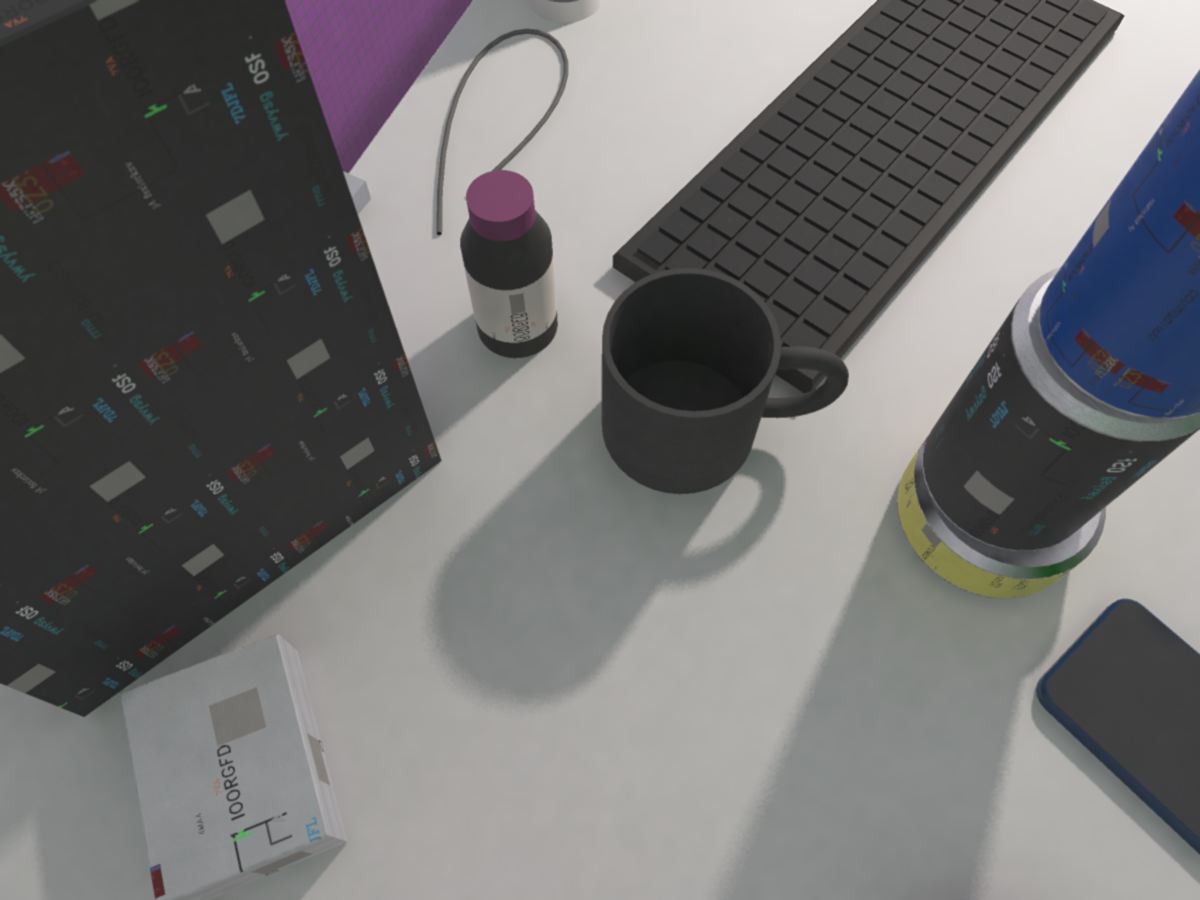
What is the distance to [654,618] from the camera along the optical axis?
1.386 feet

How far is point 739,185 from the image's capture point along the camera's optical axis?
0.521 meters

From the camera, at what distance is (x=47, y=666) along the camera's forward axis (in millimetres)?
358

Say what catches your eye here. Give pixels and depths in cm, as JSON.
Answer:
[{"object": "bottle", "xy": [509, 265], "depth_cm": 42.3}]

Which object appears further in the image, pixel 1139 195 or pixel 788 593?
pixel 788 593

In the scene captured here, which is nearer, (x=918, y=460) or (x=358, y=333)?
(x=358, y=333)

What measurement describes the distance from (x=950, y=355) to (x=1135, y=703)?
18.8 cm

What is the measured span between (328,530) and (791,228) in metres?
0.292

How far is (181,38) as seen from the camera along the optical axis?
219 millimetres

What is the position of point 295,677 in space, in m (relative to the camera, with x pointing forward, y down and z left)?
(0.392, 0.096, 0.129)

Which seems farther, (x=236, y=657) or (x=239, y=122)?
(x=236, y=657)

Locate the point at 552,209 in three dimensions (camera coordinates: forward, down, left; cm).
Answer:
(53.3, -13.9, 2.7)

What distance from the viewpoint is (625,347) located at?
44.8cm

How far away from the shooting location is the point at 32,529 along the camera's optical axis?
11.82 inches

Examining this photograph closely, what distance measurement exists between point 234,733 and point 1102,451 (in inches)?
13.42

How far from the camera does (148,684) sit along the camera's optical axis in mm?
379

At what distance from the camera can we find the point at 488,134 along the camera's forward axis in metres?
0.560

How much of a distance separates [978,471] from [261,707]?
0.302 metres
